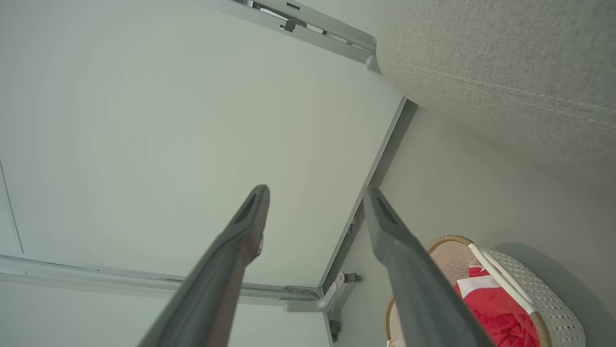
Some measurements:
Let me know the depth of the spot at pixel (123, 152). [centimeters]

Around 71.3 cm.

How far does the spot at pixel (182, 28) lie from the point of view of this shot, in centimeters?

About 60.4 cm.

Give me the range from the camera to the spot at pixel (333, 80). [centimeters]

70.9 cm or so.

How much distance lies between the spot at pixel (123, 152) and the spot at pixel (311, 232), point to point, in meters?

It's about 0.695 m.

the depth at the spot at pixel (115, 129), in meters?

It's about 0.682 m away.

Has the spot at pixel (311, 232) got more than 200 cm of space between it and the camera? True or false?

False

